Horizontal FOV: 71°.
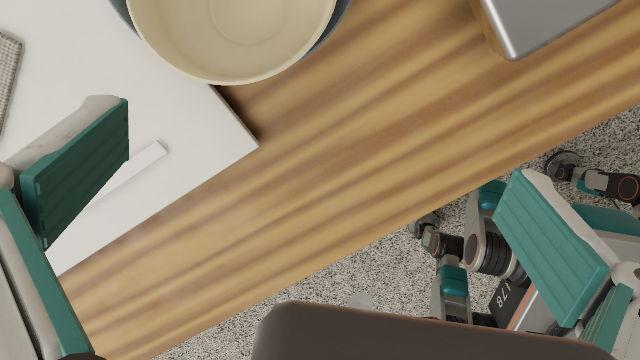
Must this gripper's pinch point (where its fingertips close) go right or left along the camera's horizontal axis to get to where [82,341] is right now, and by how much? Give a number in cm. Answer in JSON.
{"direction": "left", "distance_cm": 4.0}

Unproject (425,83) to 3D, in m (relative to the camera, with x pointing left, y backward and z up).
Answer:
(-0.092, -0.392, 0.084)

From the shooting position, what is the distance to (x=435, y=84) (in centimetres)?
39.3

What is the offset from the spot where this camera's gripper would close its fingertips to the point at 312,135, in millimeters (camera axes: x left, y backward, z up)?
(8, -244, 34)

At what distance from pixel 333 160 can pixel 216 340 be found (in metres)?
1.389

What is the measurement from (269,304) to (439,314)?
73.9 centimetres

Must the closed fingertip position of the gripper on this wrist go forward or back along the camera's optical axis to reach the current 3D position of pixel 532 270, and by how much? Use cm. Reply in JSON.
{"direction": "back", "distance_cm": 2.2}

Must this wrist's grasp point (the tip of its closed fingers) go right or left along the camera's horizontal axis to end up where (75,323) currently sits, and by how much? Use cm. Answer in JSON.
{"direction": "left", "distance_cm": 4.2}

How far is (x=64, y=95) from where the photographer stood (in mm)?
383

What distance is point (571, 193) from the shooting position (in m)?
1.320

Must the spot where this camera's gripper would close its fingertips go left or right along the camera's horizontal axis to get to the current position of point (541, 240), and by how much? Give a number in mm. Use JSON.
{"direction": "right", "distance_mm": 72}

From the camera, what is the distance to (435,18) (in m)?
0.366

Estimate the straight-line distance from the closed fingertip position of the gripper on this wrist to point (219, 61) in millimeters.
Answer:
187

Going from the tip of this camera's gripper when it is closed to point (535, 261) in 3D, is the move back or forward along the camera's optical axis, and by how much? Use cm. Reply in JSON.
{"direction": "back", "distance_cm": 2.1}

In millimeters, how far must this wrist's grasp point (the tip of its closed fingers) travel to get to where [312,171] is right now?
262

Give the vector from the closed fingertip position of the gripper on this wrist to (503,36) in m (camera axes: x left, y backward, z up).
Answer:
(-0.123, -0.133, 0.090)

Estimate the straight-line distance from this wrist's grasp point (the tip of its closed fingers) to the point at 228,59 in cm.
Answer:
18.7

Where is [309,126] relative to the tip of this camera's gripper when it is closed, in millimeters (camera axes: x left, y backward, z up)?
(11, -239, 42)

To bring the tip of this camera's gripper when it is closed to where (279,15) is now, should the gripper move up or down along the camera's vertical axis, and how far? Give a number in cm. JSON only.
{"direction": "up", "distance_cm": 11.4}

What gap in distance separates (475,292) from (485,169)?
3.932 feet
